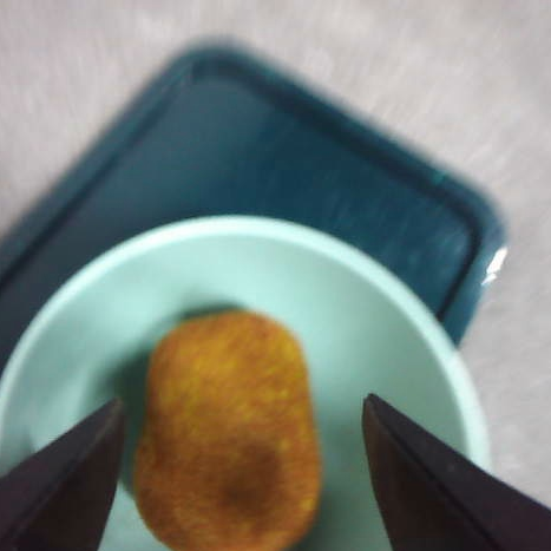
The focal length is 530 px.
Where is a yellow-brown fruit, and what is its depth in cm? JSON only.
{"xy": [228, 448], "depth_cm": 14.5}
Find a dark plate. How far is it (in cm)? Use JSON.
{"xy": [308, 165], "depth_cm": 23.3}
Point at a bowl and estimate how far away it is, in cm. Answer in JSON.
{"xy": [402, 342], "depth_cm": 15.4}
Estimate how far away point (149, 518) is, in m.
0.147
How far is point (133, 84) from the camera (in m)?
0.239
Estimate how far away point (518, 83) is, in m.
0.268
